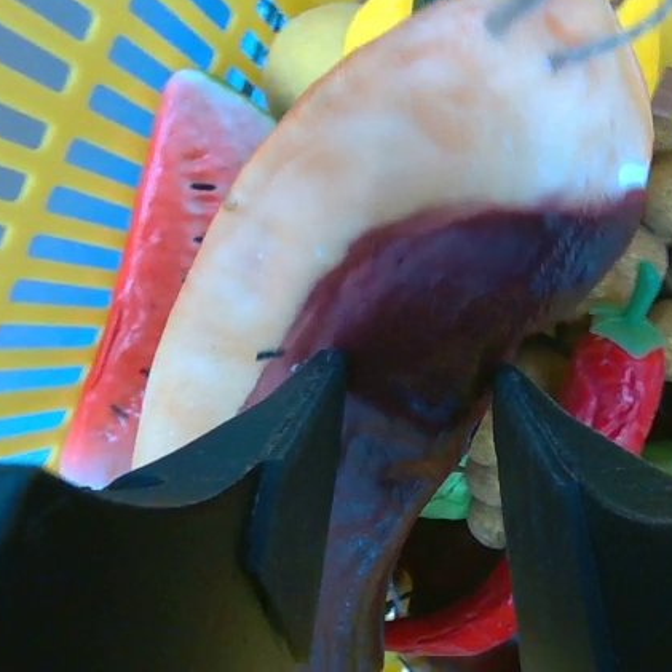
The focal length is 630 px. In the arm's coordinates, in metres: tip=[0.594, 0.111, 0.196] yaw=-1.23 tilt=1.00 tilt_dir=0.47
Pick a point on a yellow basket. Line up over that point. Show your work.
Yellow basket: pixel (50, 21)
Going straight down, the gripper lands at: (416, 372)
Offset right in the picture ≈ -0.095 m
Offset up in the picture ≈ 0.087 m
Picture right, in the arm's axes = (cos(yaw), sin(yaw)) = (cos(-1.23), sin(-1.23)) = (0.334, -0.942)
Picture up, in the arm's axes = (-sin(yaw), cos(yaw)) = (0.942, 0.334)
Move = offset right × picture right + offset up × picture up = -0.095 × (0.334, -0.942) + 0.087 × (0.942, 0.334) = (0.050, 0.119) m
Goal = tip + move = (0.594, 0.111) + (0.050, 0.119) = (0.644, 0.230) m
Distance to move = √(0.050² + 0.119²) = 0.129 m
Already lined up (within 0.02 m)? 0.129 ≥ 0.02, so no
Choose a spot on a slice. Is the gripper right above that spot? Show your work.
Slice: pixel (209, 130)
Going straight down, the gripper lands at: (416, 372)
Offset right in the picture ≈ -0.078 m
Offset up in the picture ≈ 0.076 m
Picture right, in the arm's axes = (cos(yaw), sin(yaw)) = (cos(-1.23), sin(-1.23)) = (0.334, -0.942)
Picture up, in the arm's axes = (-sin(yaw), cos(yaw)) = (0.942, 0.334)
Move = offset right × picture right + offset up × picture up = -0.078 × (0.334, -0.942) + 0.076 × (0.942, 0.334) = (0.046, 0.099) m
Goal = tip + move = (0.594, 0.111) + (0.046, 0.099) = (0.640, 0.210) m
Distance to move = √(0.046² + 0.099²) = 0.109 m
Lined up (within 0.02 m)? 0.109 ≥ 0.02, so no
